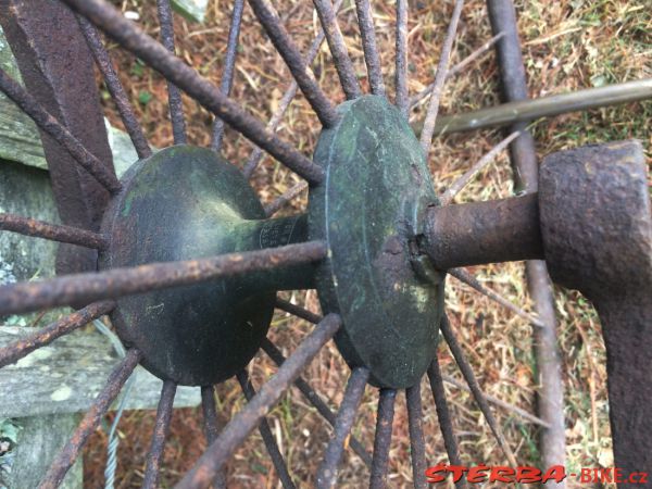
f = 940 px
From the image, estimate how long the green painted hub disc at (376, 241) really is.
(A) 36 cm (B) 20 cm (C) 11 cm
C
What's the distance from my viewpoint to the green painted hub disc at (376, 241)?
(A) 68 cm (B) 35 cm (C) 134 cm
B
